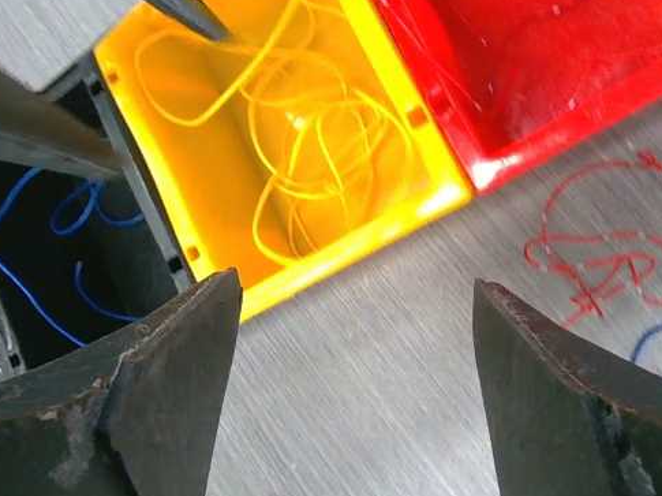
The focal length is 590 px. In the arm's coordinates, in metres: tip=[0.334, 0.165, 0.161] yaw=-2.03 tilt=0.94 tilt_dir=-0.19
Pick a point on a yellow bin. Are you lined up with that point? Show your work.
Yellow bin: pixel (303, 167)
Spot straight below the gripper: (460, 260)
Error right in the picture: about -0.083 m
Error up in the picture: about 0.047 m
Picture right, in the arm's axes = (cos(yaw), sin(yaw)) = (cos(-2.03), sin(-2.03)) = (-0.443, -0.896)
Picture up, in the arm's axes = (-sin(yaw), cos(yaw)) = (0.896, -0.443)
Move = error right * picture right + error up * picture up = -0.083 * (-0.443, -0.896) + 0.047 * (0.896, -0.443) = (0.079, 0.054) m
Target = tip + move = (0.334, 0.165) + (0.079, 0.054) = (0.413, 0.219) m
Length of the move = sqrt(0.079^2 + 0.054^2) = 0.096 m
Lined up (within 0.02 m)? 0.096 >= 0.02, so no
